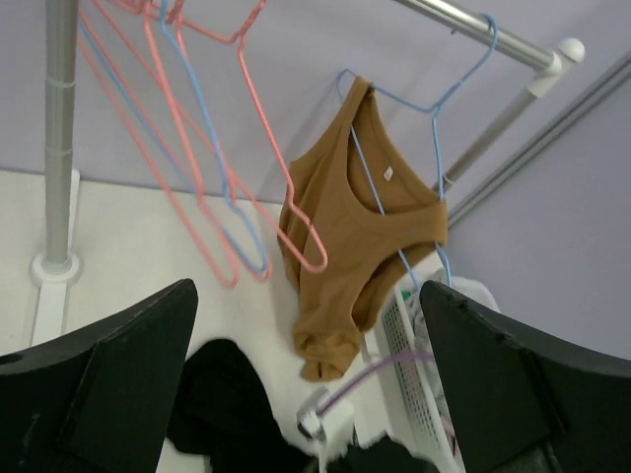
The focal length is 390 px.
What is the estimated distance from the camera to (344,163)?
56.0 centimetres

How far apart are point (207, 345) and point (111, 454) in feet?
1.705

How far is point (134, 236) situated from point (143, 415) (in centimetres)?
59.9

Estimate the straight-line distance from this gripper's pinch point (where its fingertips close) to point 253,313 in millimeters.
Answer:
533

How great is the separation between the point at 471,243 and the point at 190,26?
0.821m

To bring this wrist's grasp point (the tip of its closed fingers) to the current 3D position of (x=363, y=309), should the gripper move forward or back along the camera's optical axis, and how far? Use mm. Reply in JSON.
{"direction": "forward", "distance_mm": 382}

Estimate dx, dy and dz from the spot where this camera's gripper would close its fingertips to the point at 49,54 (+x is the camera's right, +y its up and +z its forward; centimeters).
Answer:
(-21.0, 16.6, 15.2)

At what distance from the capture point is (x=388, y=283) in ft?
1.627

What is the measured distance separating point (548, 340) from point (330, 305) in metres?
0.482

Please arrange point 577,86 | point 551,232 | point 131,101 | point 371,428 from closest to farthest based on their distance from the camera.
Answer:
point 131,101, point 371,428, point 577,86, point 551,232

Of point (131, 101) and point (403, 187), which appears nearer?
point (403, 187)

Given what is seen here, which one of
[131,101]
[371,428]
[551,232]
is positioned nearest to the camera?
[131,101]

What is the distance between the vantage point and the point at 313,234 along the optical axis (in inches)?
24.83

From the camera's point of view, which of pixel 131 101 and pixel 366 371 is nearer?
pixel 131 101

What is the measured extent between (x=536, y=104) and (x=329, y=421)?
728mm

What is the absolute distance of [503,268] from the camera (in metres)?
0.923

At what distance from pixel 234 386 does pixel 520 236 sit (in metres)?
0.722

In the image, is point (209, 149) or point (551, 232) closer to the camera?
point (209, 149)

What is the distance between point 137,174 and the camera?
2.219 feet

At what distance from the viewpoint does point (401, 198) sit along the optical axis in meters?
0.479

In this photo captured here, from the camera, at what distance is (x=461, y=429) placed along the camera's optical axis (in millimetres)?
112

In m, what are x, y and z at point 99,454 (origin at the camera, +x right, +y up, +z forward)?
(-0.047, -0.046, 0.082)

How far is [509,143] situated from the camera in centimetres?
84.9

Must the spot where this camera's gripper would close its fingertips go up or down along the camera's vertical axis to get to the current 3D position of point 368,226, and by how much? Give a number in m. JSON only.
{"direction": "up", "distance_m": 0.038}

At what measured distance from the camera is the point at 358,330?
518 millimetres

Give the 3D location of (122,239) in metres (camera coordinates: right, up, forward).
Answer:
(-0.319, 0.000, 0.628)

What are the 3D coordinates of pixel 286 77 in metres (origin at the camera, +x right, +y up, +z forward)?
(-0.046, 0.247, 0.580)
